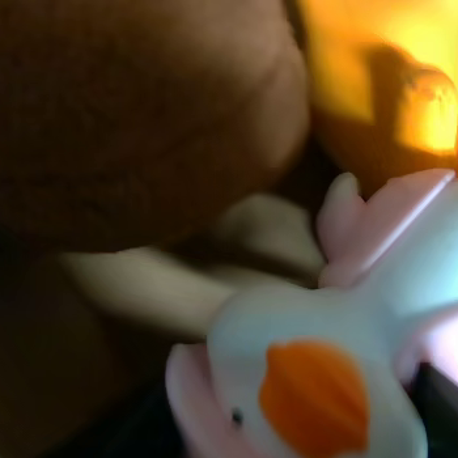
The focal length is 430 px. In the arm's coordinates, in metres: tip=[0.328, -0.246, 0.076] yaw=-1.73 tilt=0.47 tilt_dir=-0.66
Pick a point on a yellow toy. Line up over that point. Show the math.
Yellow toy: pixel (389, 64)
Spot straight below the gripper: (285, 386)
Offset right in the picture ≈ 0.032 m
Offset up in the picture ≈ 0.079 m
Picture right, in the arm's axes = (cos(yaw), sin(yaw)) = (cos(-1.73), sin(-1.73)) = (-0.159, -0.987)
Picture up, in the arm's axes = (-sin(yaw), cos(yaw)) = (0.987, -0.159)
Move = offset right * picture right + offset up * picture up = 0.032 * (-0.159, -0.987) + 0.079 * (0.987, -0.159) = (0.073, -0.044) m
Target = tip + move = (0.328, -0.246) + (0.073, -0.044) = (0.401, -0.290) m
Length of the move = sqrt(0.073^2 + (-0.044)^2) = 0.085 m
Lined up before the move (within 0.02 m)? 0.085 >= 0.02, so no
